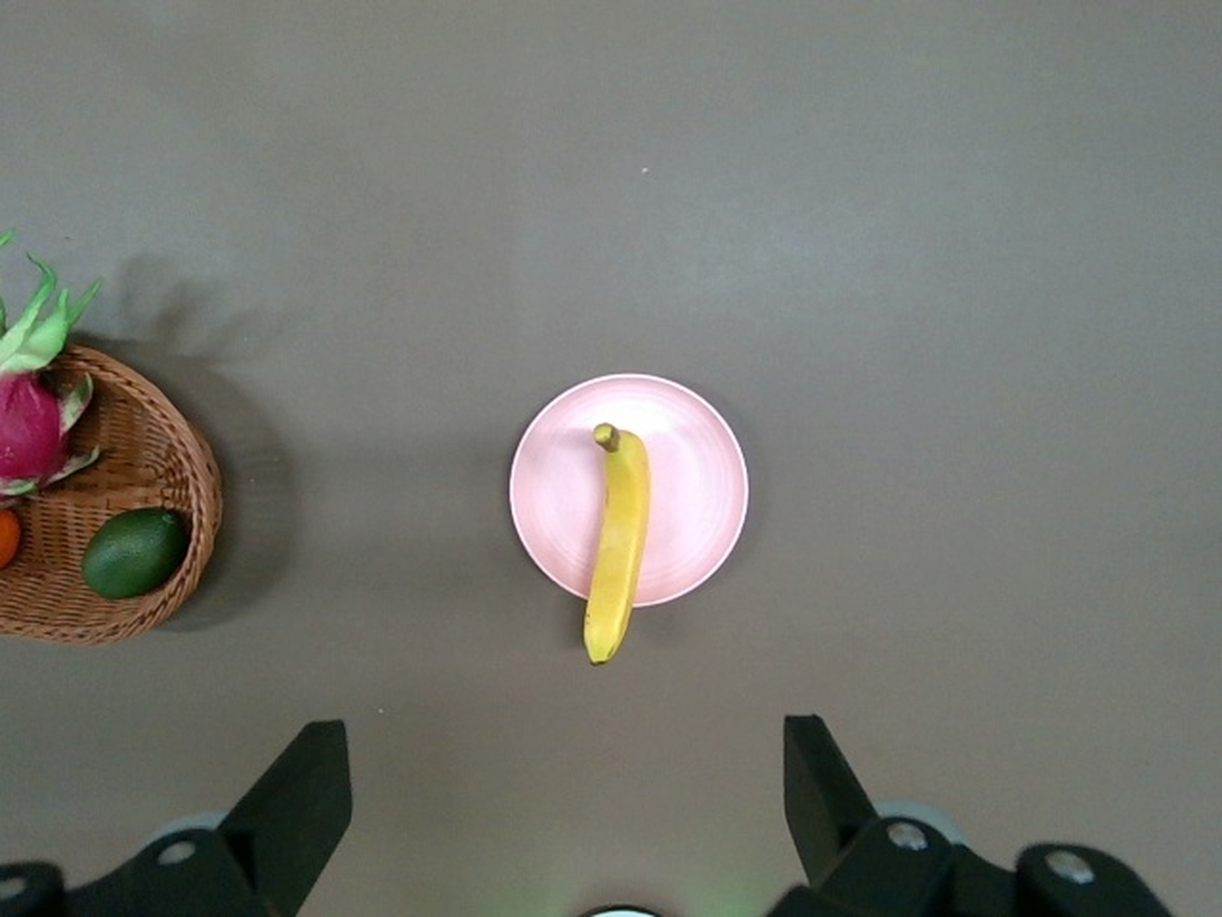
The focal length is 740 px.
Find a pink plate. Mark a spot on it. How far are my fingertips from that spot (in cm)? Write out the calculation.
Where the fingertips would meet: pixel (566, 730), depth ≈ 16.4 cm
Pink plate: pixel (697, 469), depth ≈ 62.0 cm
Ahead = object depth − fingertip depth = 62.0 − 16.4 = 45.6 cm
Right of the fingertips ≈ 8.0 cm
Down from the fingertips ≈ -5.4 cm
Straight-line distance = √(ahead² + right² + down²) = √(45.6² + 8.0² + (-5.4)²) = 46.6 cm
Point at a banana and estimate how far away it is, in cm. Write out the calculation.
Position in the image: (625, 511)
Edge pixels: (612, 657), (624, 430)
Apparent span = √((624 − 612)² + (657 − 430)²) = 227 px
Real span ≈ 18.2 cm
Depth = focal length × real span ÷ apparent span = 740 × 18.2 ÷ 227 = 59.3 cm
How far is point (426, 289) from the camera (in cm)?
61.0
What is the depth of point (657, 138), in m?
0.587
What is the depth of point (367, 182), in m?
0.597
